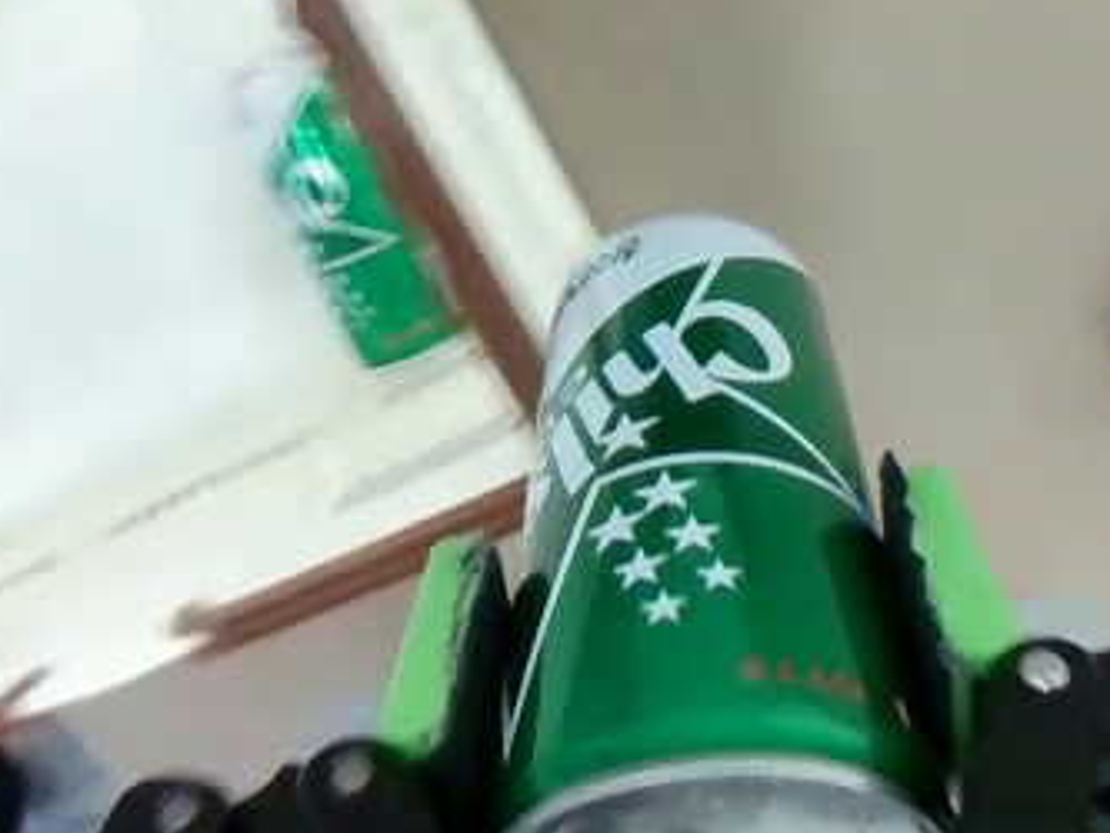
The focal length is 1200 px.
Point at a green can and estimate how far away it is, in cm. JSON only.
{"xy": [375, 268], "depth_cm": 47.6}
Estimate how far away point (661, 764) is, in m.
0.094
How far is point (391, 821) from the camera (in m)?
0.088
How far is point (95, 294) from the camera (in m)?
0.524
